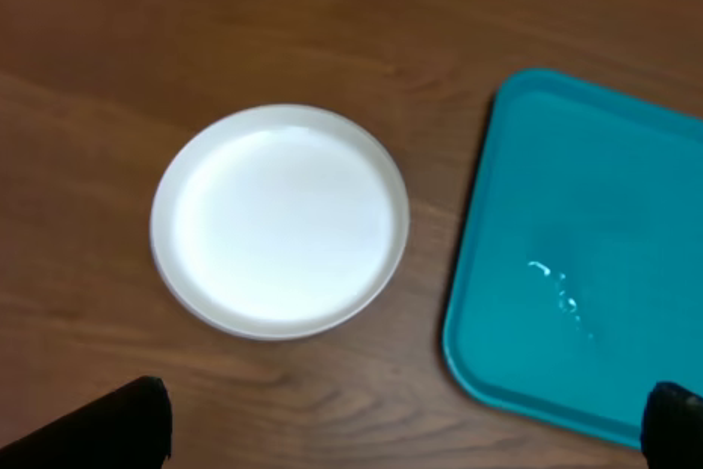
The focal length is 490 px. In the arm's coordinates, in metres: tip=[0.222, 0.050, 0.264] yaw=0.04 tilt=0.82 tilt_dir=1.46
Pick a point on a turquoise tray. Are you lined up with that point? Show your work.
Turquoise tray: pixel (658, 227)
Spot straight below the gripper: (341, 408)
Error right in the image ≈ 0.269 m
Error up in the image ≈ 0.153 m
Image right, in the arm's axes = (cos(yaw), sin(yaw)) = (cos(0.04), sin(0.04)) = (0.999, 0.040)
Image up, in the arm's axes = (-sin(yaw), cos(yaw)) = (-0.040, 0.999)
Move = error right · image right + error up · image up = 0.269 · (0.999, 0.040) + 0.153 · (-0.040, 0.999) = (0.263, 0.164) m
New position = tip + move = (0.222, 0.050) + (0.263, 0.164) = (0.485, 0.214) m
Distance to move = √(0.263² + 0.164²) = 0.310 m
Lined up (within 0.02 m)? 0.310 ≥ 0.02, so no
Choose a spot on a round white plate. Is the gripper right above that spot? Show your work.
Round white plate: pixel (278, 223)
Spot straight below the gripper: (341, 408)
Error right in the image ≈ -0.056 m
Error up in the image ≈ 0.133 m
Image right, in the arm's axes = (cos(yaw), sin(yaw)) = (cos(0.04), sin(0.04)) = (0.999, 0.040)
Image up, in the arm's axes = (-sin(yaw), cos(yaw)) = (-0.040, 0.999)
Move = error right · image right + error up · image up = -0.056 · (0.999, 0.040) + 0.133 · (-0.040, 0.999) = (-0.061, 0.131) m
New position = tip + move = (0.222, 0.050) + (-0.061, 0.131) = (0.161, 0.181) m
Distance to move = √((-0.061)² + 0.131²) = 0.145 m
Lined up (within 0.02 m)? 0.145 ≥ 0.02, so no
